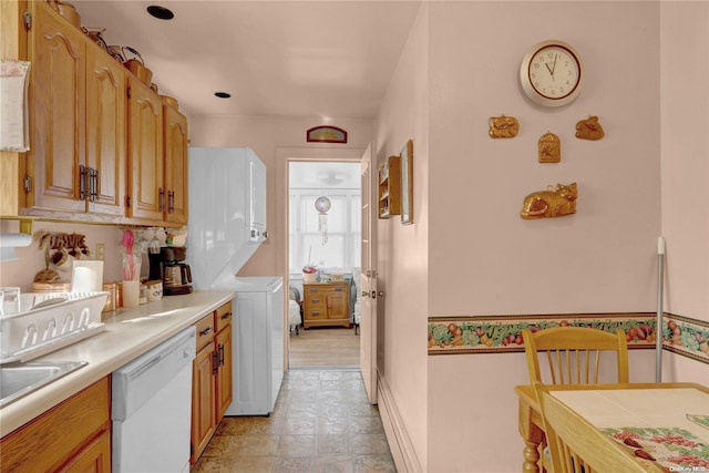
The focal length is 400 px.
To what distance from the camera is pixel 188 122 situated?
3713 millimetres

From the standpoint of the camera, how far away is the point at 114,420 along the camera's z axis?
138 centimetres

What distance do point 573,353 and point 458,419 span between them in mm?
662

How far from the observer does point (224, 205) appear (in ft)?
9.80

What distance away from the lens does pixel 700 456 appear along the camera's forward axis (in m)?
0.97

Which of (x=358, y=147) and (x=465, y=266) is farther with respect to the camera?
(x=358, y=147)

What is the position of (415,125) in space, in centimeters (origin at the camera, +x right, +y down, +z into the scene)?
(32, -57, 205)

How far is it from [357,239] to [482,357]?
5122 millimetres

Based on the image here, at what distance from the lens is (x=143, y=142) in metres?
2.22

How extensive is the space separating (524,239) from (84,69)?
80.8 inches

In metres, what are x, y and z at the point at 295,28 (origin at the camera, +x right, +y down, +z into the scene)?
(-0.33, -1.16, 2.20)

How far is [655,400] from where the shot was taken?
131 cm

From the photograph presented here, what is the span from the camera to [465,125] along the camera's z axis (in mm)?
1779

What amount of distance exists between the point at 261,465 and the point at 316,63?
2.53 metres

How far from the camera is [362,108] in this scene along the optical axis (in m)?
3.50

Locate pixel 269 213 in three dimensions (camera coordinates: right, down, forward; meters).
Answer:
(-0.80, -0.22, 3.75)

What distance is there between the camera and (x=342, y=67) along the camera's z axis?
2684 millimetres

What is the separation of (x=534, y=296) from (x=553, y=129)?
0.77 meters

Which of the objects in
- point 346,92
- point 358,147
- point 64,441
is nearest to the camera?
point 64,441

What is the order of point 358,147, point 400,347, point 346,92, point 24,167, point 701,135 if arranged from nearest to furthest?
point 24,167
point 701,135
point 400,347
point 346,92
point 358,147

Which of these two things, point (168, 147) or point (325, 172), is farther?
point (325, 172)

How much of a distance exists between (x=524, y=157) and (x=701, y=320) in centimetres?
99
